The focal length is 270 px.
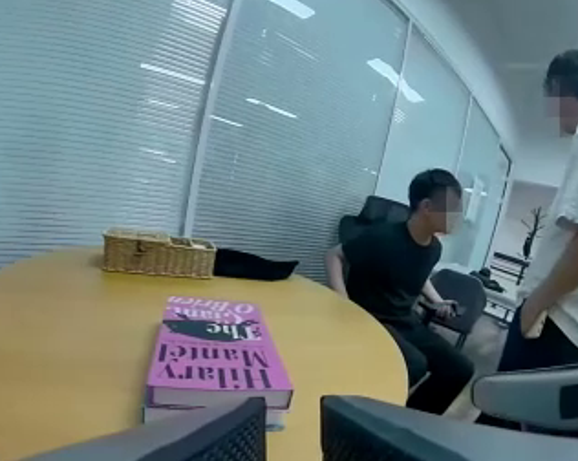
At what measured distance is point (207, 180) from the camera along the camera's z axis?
1.058 metres

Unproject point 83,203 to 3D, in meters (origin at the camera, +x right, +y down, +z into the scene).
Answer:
(-0.686, -0.105, 0.808)

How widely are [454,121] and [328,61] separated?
1416 millimetres

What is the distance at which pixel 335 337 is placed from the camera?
562 mm

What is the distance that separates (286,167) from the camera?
4.097ft

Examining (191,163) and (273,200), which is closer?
(191,163)

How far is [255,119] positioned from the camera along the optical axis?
111.5 cm

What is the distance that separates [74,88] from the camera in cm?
71.3

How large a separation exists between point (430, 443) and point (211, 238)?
1.120 metres

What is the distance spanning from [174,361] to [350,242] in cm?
97.8

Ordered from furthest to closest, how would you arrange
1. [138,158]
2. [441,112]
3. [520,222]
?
[520,222] → [441,112] → [138,158]

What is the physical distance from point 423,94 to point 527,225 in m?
2.964

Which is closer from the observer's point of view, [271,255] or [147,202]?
[147,202]

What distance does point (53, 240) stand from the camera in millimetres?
765

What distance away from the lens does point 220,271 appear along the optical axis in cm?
80.6

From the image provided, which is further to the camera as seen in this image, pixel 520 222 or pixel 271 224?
pixel 520 222

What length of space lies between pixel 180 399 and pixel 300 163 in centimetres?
116.7

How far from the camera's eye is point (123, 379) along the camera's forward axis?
293 millimetres

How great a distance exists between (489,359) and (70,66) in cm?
338.7

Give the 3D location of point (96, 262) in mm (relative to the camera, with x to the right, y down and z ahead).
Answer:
(-529, 76, 665)

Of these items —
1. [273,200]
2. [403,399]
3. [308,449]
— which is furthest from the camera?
[273,200]

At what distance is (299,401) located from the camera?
335mm

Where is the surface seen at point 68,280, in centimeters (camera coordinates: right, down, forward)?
(-49.5, 10.0, 51.6)
